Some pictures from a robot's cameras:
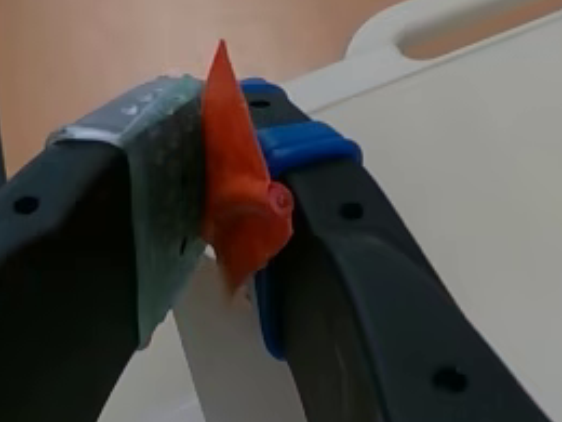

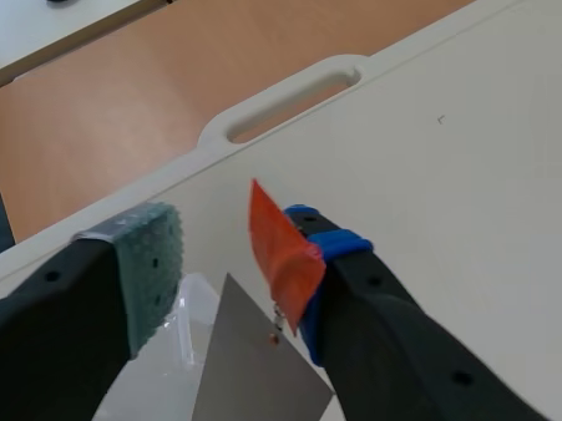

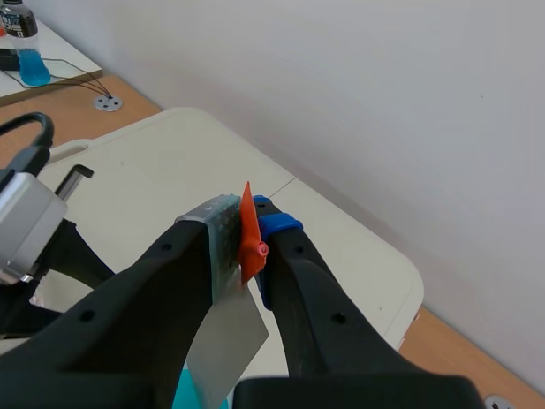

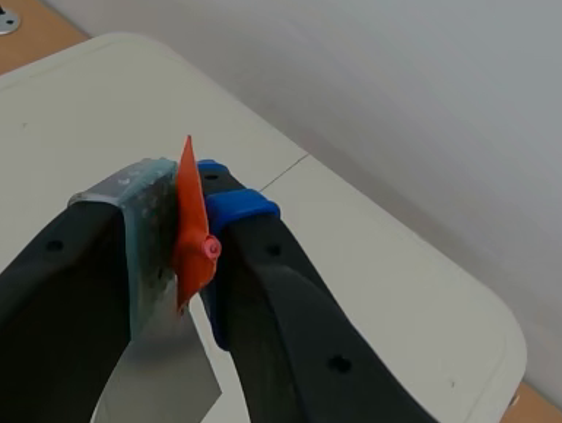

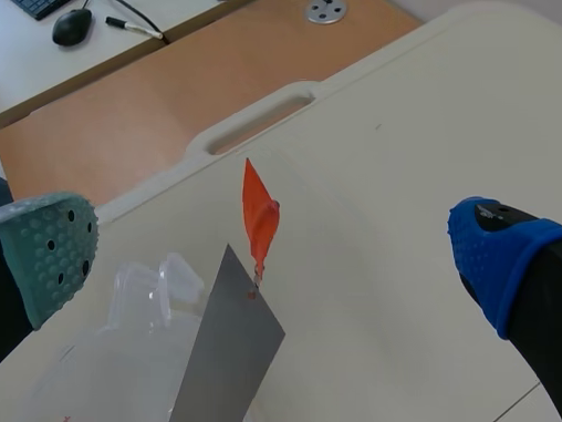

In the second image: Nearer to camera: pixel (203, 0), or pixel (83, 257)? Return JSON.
{"result": "pixel (83, 257)"}
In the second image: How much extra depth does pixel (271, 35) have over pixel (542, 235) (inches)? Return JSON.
{"result_in": 16.6}
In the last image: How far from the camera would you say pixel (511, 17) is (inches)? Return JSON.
{"result_in": 14.6}
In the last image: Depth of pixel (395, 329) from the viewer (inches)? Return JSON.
{"result_in": 10.2}
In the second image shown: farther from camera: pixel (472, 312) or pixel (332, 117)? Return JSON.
{"result": "pixel (332, 117)"}
